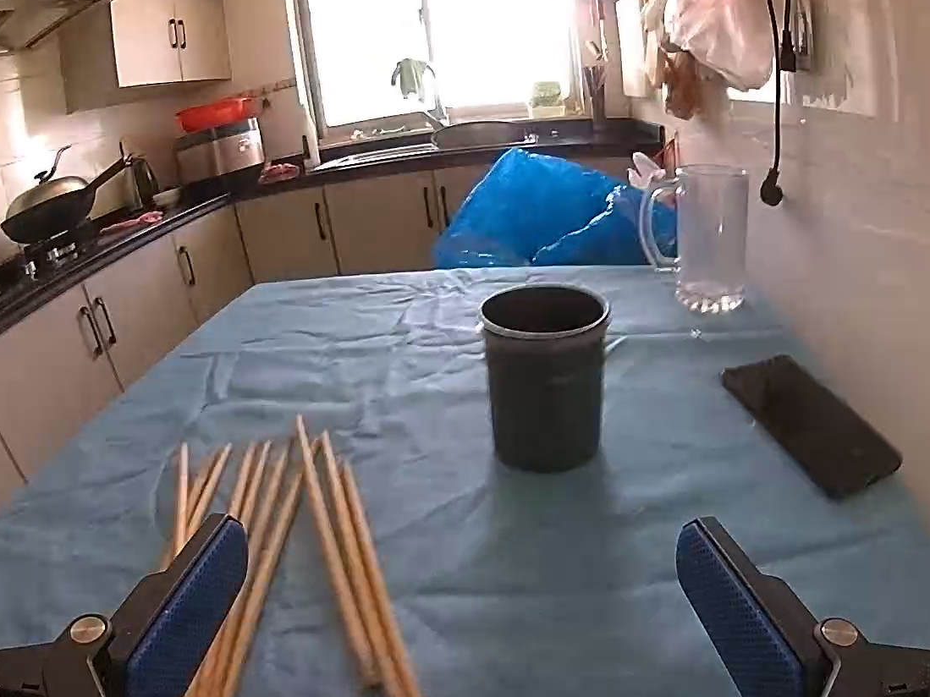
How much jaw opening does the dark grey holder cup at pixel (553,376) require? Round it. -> roughly 3 inches
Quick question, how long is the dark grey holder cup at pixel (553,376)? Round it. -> It's 5 inches long.
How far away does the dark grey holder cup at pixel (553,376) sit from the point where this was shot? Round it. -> 12 inches.
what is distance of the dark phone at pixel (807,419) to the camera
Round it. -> Estimated at 13 inches.
